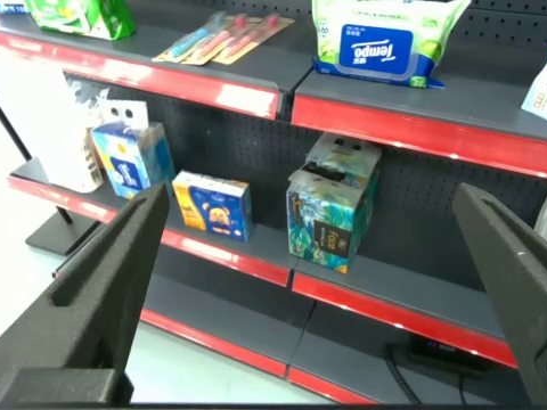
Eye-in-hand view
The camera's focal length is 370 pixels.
Operator: distance camera the orange-and-blue box at (213, 205)
Answer in millimeters.
Robot: 758
Operator: Find the distance between the orange-and-blue box at (213, 205) and the blue box at (130, 160). Answer in millimeters.
Robot: 209
Operator: Which is the far one, the teal box at (333, 205) or the blue box at (130, 160)?
Robot: blue box
Operator: I'd like to know which is nearer the camera: point (296, 218) or point (252, 286).
Robot: point (296, 218)
Operator: Point (274, 289) closer than point (6, 206)?
Robot: Yes.
